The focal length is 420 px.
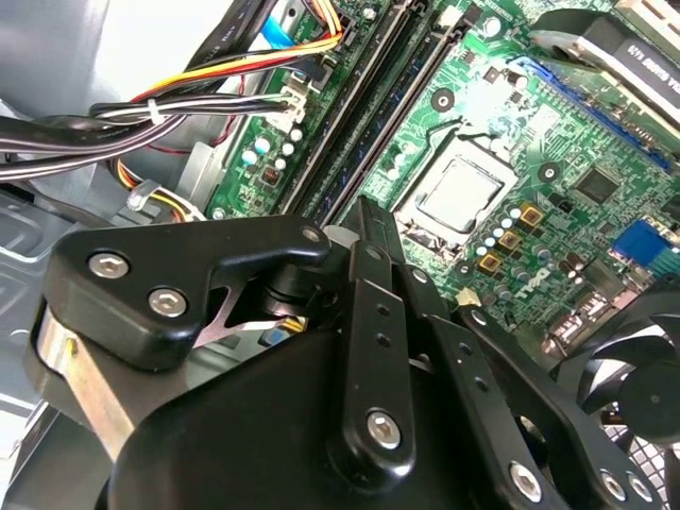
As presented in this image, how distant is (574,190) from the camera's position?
239mm

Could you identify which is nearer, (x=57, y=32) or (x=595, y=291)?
(x=57, y=32)

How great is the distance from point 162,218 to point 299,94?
9.8 cm

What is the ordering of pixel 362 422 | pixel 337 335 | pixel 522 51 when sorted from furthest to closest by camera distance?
pixel 522 51
pixel 337 335
pixel 362 422

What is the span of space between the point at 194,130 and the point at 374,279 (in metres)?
0.17

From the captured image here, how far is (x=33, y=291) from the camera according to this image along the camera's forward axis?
0.15 metres

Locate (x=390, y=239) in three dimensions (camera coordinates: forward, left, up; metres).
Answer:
(0.148, -0.018, 0.004)

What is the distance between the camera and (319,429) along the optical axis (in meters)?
0.07

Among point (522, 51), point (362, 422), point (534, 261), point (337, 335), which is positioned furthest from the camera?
point (534, 261)

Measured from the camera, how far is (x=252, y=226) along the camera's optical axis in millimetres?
109

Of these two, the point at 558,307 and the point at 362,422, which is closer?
the point at 362,422

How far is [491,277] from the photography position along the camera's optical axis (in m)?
0.27

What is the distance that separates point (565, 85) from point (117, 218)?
0.23 metres

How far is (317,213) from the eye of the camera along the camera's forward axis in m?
0.24

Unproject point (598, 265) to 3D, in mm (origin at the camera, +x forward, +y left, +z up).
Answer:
(262, -164, -8)

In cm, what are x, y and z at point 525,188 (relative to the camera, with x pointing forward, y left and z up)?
(23.8, -10.6, 3.6)

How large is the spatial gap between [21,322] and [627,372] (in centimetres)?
26.9

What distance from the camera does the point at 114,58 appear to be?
8.67 inches

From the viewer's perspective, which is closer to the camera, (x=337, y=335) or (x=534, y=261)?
(x=337, y=335)

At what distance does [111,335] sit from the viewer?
71 mm

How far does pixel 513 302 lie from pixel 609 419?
0.09 metres

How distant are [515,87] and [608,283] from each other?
0.14 meters

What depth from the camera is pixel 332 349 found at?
88 mm
